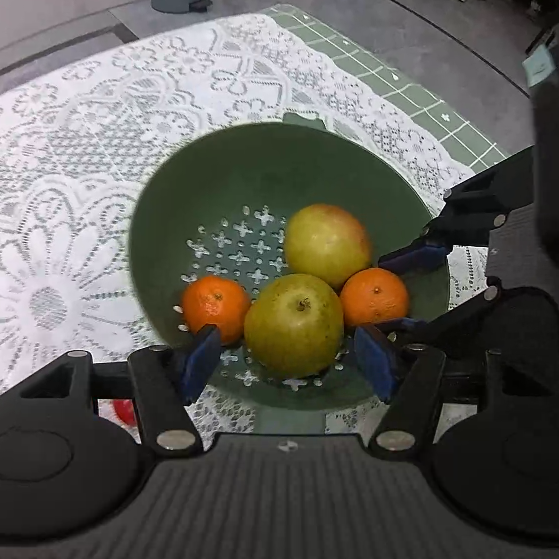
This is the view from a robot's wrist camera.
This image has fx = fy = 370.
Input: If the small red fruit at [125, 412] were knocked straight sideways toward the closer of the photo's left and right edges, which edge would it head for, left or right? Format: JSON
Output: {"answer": "left"}
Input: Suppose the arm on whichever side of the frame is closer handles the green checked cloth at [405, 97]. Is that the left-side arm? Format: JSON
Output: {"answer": "no"}
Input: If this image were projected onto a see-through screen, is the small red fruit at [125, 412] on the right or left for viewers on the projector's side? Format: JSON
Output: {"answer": "left"}
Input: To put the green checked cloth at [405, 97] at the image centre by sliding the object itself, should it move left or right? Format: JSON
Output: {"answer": "left"}
